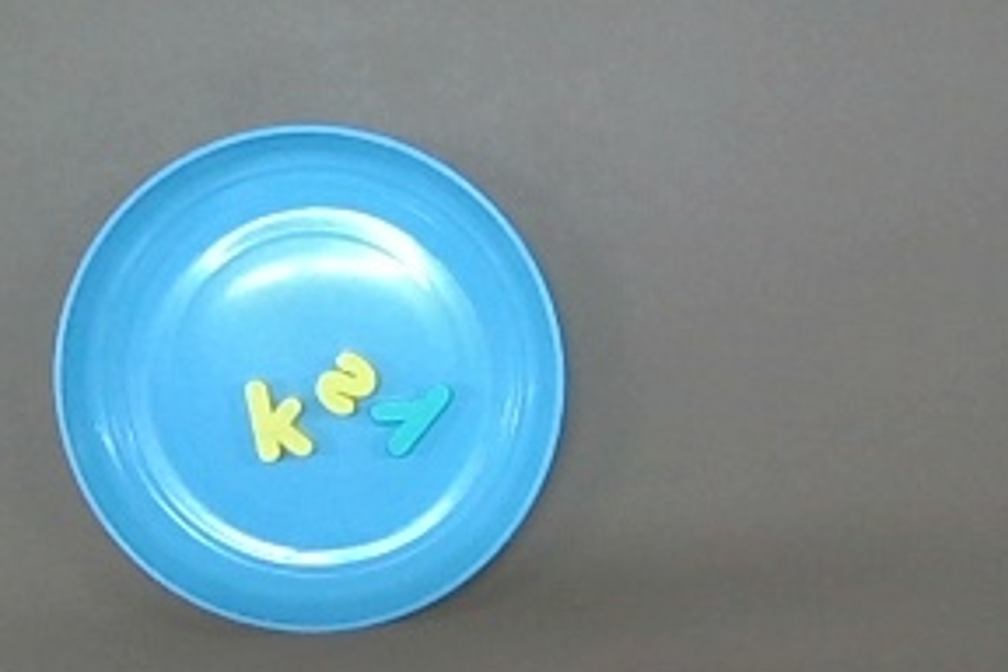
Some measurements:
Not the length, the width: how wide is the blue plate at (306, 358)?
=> About 195mm, judging by the image.
